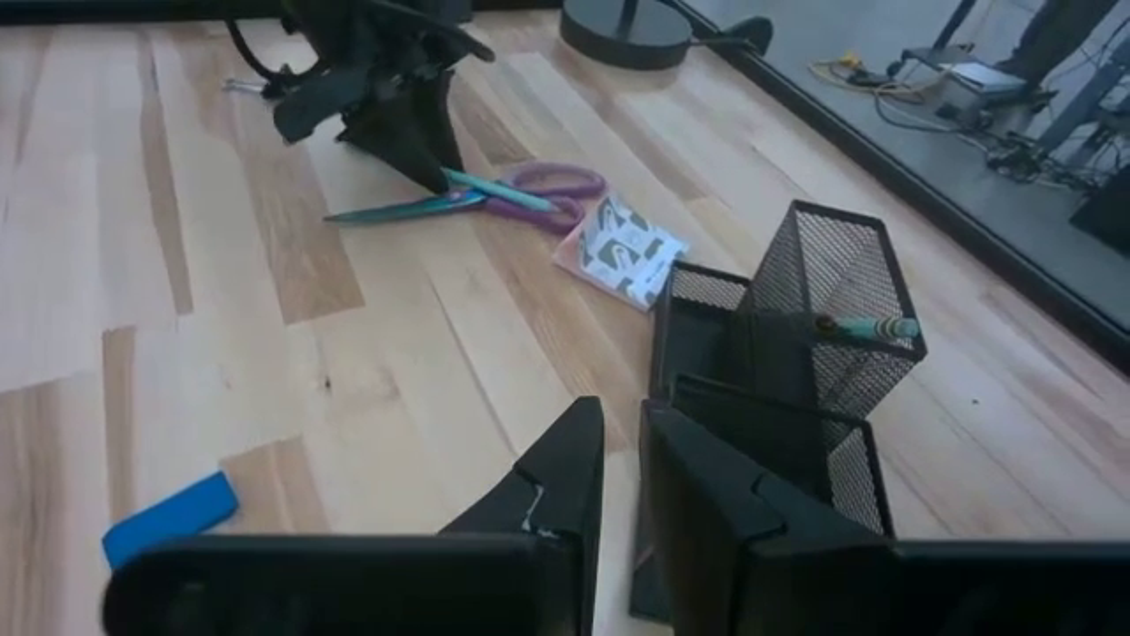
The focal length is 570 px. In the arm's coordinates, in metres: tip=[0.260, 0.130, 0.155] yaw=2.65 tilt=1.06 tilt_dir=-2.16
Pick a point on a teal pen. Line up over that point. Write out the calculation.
Teal pen: at (867, 327)
Where the gripper would land: (518, 625)
Offset right in the picture ≈ 0.126 m
Offset up in the picture ≈ 0.093 m
Picture right, in the arm's axes = (cos(yaw), sin(yaw)) = (cos(2.65), sin(2.65)) = (-0.882, 0.472)
Picture up, in the arm's axes = (-sin(yaw), cos(yaw)) = (-0.472, -0.882)
Move = offset right × picture right + offset up × picture up = 0.126 × (-0.882, 0.472) + 0.093 × (-0.472, -0.882) = (-0.155, -0.023) m
Goal = tip + move = (0.260, 0.130) + (-0.155, -0.023) = (0.105, 0.107) m
Distance to move = √((-0.155)² + (-0.023)²) = 0.157 m
Lined up before the move (within 0.02 m)? 0.157 ≥ 0.02, so no
